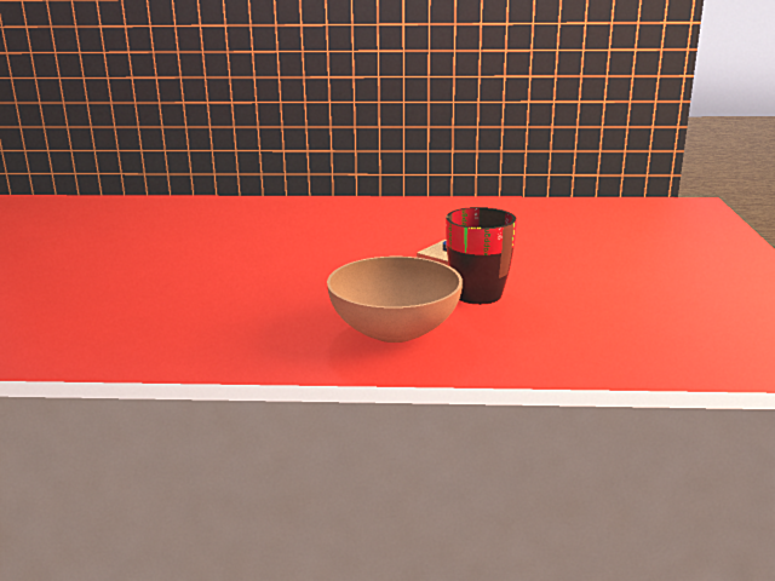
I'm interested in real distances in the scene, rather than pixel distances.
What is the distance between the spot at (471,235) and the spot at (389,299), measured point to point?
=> About 11cm
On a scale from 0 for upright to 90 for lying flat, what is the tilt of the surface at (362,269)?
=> About 9 deg
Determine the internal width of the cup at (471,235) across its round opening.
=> About 7cm
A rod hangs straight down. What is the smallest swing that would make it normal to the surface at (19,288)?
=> About 0 deg
